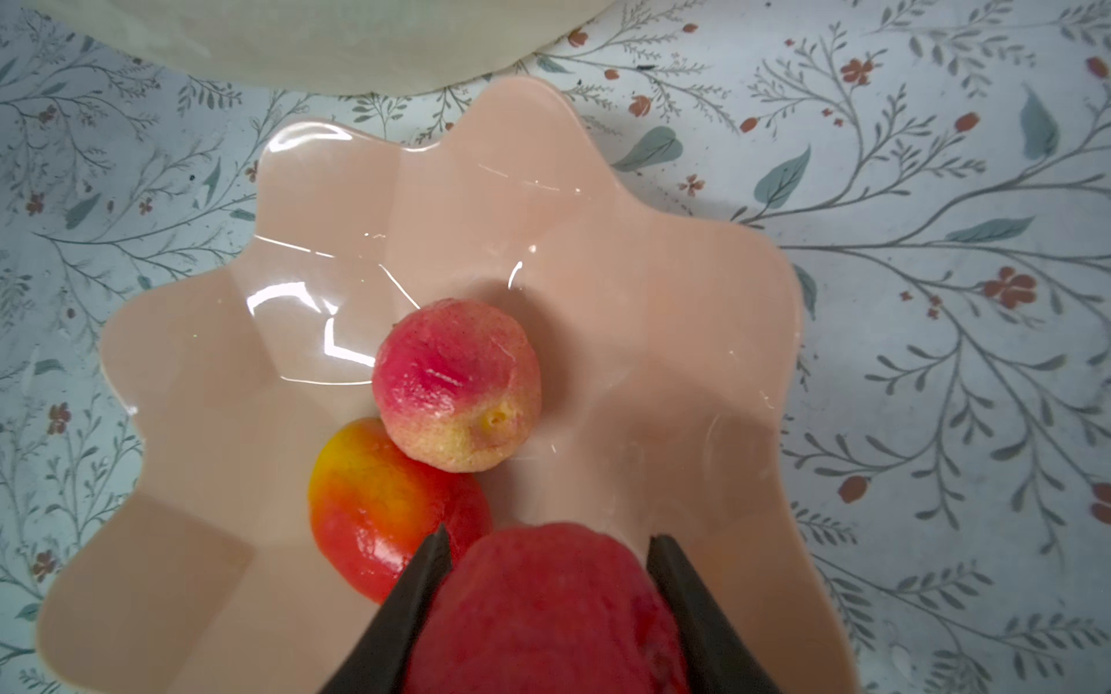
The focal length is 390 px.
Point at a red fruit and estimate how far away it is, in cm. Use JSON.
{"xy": [541, 600], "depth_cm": 6.4}
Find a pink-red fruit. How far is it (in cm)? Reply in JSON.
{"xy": [457, 384], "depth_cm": 12.6}
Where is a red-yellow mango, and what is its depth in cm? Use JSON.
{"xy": [384, 505], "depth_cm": 13.6}
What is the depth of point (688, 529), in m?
0.127
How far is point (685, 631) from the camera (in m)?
0.064
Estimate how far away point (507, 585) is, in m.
0.066
